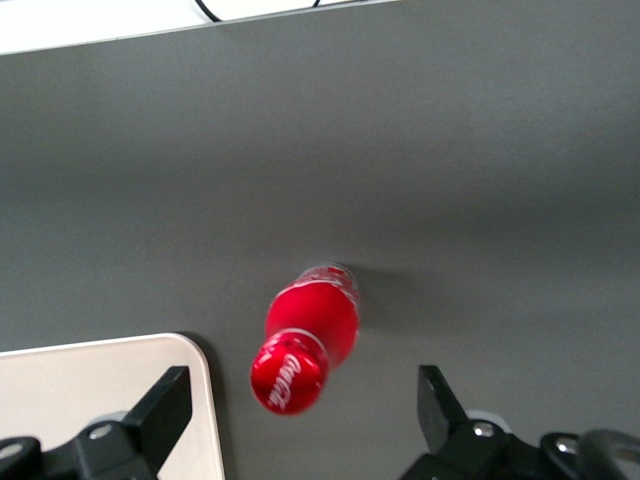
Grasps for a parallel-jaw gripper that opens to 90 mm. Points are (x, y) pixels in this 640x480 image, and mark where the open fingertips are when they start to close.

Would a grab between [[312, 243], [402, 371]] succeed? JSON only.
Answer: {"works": false, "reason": "misses"}

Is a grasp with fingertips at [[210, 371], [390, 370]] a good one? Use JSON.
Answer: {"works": true}

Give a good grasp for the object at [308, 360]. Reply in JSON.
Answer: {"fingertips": [[299, 272], [310, 428]]}

